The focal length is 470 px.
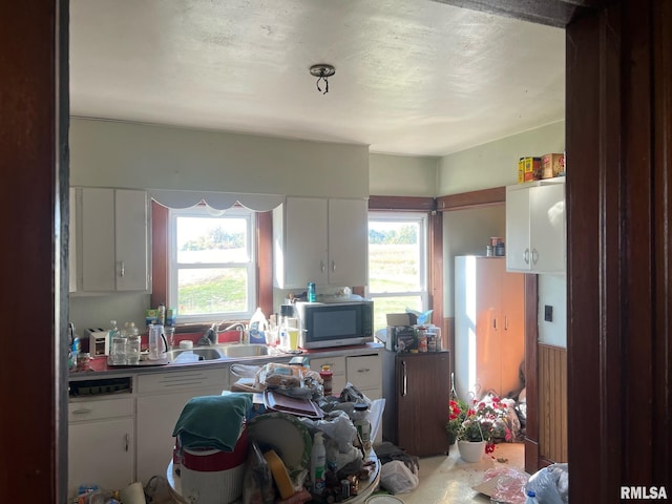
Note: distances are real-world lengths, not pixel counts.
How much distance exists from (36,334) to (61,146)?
20 centimetres

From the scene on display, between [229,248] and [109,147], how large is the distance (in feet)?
4.05

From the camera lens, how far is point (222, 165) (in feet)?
12.4

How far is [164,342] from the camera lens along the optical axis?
345 cm

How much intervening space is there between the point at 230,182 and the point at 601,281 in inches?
132

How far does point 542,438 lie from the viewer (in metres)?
3.60

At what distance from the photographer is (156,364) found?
3213 mm

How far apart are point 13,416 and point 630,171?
85cm

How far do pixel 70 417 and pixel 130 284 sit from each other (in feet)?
3.14

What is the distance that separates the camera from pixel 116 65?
7.86 ft

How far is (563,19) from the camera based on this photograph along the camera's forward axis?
81 cm

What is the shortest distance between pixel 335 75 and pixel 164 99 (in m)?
1.15

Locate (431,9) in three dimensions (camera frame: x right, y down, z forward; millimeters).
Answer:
(372, -947, 1854)

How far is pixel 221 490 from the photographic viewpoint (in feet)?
5.32

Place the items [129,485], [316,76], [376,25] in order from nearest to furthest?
[376,25] → [316,76] → [129,485]

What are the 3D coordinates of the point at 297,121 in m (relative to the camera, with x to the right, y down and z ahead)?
(-0.28, -0.95, 3.45)

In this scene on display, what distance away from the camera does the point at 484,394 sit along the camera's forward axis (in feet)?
15.0

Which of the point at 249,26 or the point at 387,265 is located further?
the point at 387,265

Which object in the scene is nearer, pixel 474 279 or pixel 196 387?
pixel 196 387

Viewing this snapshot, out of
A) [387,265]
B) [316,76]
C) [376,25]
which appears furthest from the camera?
[387,265]

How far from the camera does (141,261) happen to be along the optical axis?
3.49m

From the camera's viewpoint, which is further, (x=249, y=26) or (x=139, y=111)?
(x=139, y=111)

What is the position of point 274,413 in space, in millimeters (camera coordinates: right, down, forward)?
(-232, 609, 1790)
